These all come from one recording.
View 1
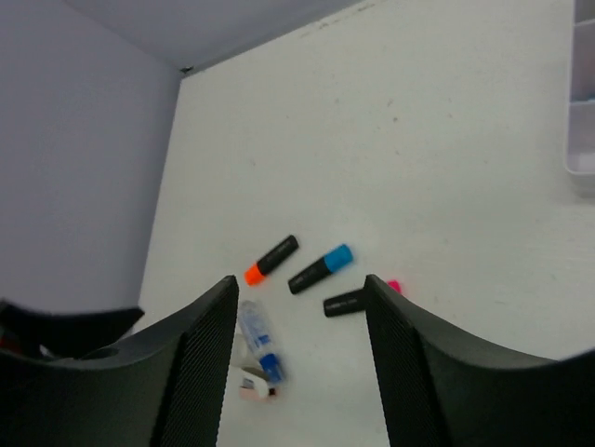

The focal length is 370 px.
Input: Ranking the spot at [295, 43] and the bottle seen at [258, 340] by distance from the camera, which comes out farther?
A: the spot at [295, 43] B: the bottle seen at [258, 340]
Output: A
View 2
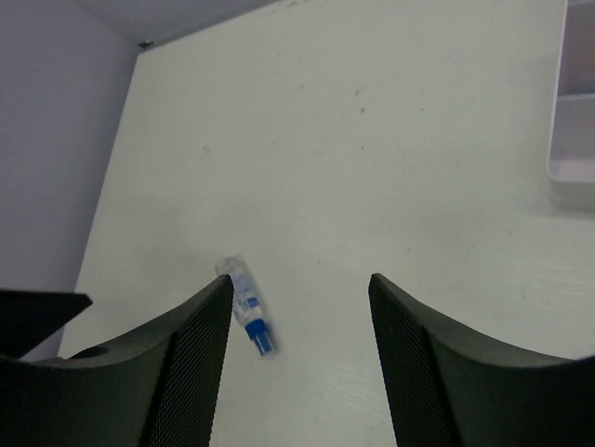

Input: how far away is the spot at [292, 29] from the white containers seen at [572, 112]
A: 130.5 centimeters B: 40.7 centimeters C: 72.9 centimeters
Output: B
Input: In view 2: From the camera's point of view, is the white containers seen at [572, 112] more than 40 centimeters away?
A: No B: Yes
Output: A
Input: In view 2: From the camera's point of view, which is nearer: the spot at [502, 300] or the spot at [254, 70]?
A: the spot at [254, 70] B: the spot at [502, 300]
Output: B
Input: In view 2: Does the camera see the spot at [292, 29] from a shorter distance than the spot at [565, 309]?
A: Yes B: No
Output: B
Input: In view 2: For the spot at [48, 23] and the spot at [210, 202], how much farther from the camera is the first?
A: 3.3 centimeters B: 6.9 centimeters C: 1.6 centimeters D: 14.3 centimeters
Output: D
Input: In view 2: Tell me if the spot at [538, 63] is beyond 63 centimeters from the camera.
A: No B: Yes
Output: A
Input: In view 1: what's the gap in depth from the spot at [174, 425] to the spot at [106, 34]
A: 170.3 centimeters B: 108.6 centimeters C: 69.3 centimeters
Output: C
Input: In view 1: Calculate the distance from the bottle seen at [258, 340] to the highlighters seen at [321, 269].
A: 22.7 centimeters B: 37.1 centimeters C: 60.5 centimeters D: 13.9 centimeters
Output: D
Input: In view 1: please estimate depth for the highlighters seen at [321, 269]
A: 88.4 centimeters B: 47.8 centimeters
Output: B
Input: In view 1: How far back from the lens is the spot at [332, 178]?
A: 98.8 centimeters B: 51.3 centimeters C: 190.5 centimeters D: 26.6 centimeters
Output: B
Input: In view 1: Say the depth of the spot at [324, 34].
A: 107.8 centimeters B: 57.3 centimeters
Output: B
